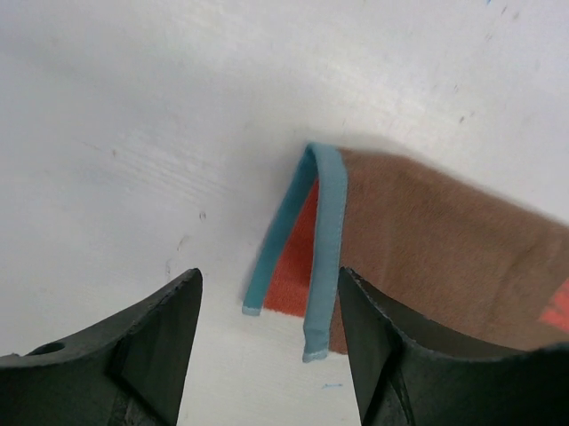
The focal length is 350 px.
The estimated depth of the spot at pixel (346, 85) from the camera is 19 centimetres.
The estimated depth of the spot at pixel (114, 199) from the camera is 21 centimetres.
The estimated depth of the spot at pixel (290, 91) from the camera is 19 centimetres.
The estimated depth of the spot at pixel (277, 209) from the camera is 21 centimetres.
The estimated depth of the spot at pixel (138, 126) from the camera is 19 centimetres.
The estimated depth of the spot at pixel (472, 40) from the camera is 19 centimetres.
